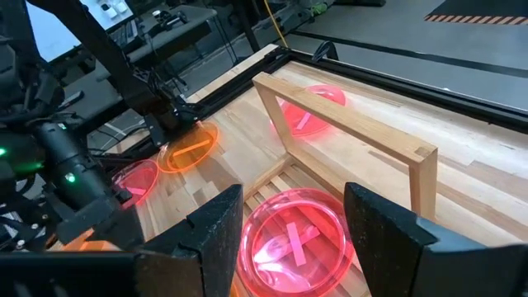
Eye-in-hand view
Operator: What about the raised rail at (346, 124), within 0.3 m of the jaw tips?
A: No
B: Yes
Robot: B
